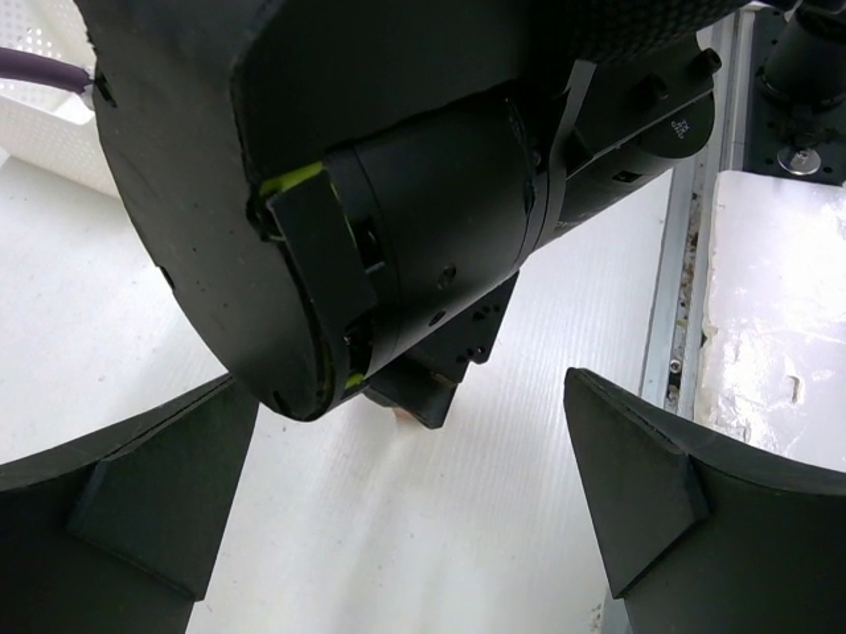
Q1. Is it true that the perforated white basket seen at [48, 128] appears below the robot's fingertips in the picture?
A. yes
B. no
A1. B. no

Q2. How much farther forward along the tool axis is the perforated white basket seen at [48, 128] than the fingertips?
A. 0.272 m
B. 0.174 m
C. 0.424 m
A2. A. 0.272 m

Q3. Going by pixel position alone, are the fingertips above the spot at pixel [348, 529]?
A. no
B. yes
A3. B. yes

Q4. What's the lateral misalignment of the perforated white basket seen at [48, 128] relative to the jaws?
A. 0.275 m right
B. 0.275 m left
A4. B. 0.275 m left

